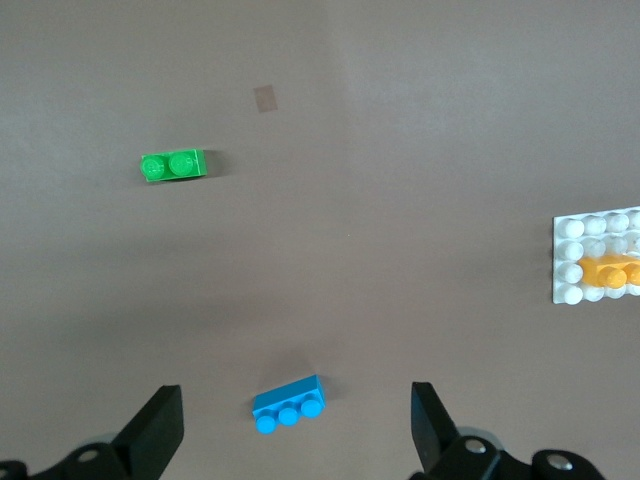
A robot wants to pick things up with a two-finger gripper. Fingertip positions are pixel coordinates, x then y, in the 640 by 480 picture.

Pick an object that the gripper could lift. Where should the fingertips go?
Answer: [[173, 144], [180, 186]]

